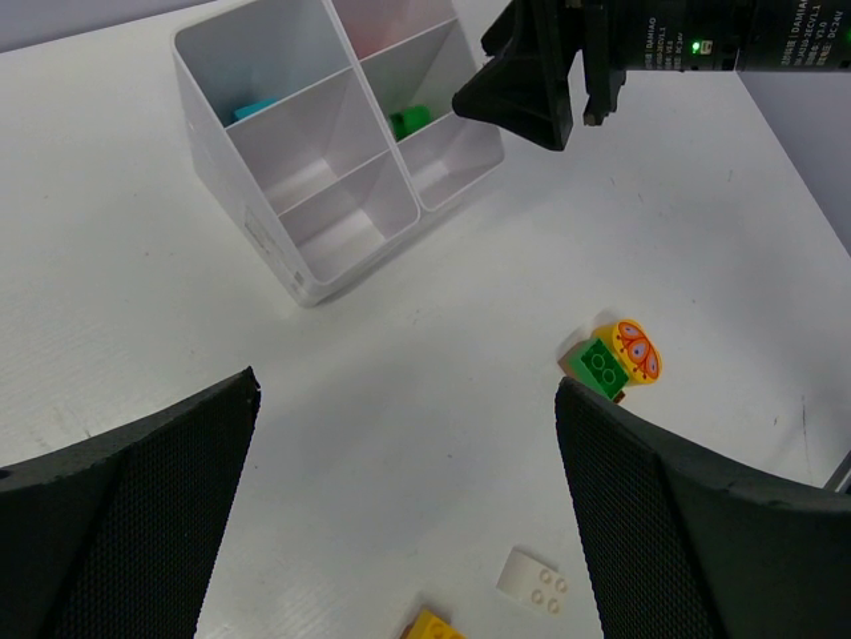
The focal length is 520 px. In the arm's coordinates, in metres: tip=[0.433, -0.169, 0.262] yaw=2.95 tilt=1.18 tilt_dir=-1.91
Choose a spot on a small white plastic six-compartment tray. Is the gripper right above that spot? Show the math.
Small white plastic six-compartment tray: pixel (311, 173)
Going straight down, the gripper lands at: (299, 434)
Error right in the picture ≈ -0.006 m, after correcting for the viewing angle (in raw pixels, the point is right of the landing spot)
Error up in the picture ≈ 0.206 m
Picture right, in the arm's axes = (cos(yaw), sin(yaw)) = (cos(2.95), sin(2.95)) = (-0.982, 0.190)
Picture up, in the arm's axes = (-sin(yaw), cos(yaw)) = (-0.190, -0.982)
Move = error right · picture right + error up · picture up = -0.006 · (-0.982, 0.190) + 0.206 · (-0.190, -0.982) = (-0.033, -0.203) m
Goal = tip + move = (0.433, -0.169) + (-0.033, -0.203) = (0.400, -0.372) m
Length of the move = √((-0.033)² + (-0.203)²) = 0.206 m
Lined up (within 0.02 m)? 0.206 ≥ 0.02, so no
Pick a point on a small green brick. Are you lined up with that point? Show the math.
Small green brick: pixel (595, 366)
Going straight down, the gripper lands at: (299, 434)
Error right in the picture ≈ 0.239 m
Error up in the picture ≈ 0.063 m
Picture right, in the arm's axes = (cos(yaw), sin(yaw)) = (cos(2.95), sin(2.95)) = (-0.982, 0.190)
Picture up, in the arm's axes = (-sin(yaw), cos(yaw)) = (-0.190, -0.982)
Move = error right · picture right + error up · picture up = 0.239 · (-0.982, 0.190) + 0.063 · (-0.190, -0.982) = (-0.247, -0.016) m
Goal = tip + move = (0.433, -0.169) + (-0.247, -0.016) = (0.186, -0.185) m
Length of the move = √((-0.247)² + (-0.016)²) = 0.248 m
Lined up (within 0.02 m)? 0.248 ≥ 0.02, so no
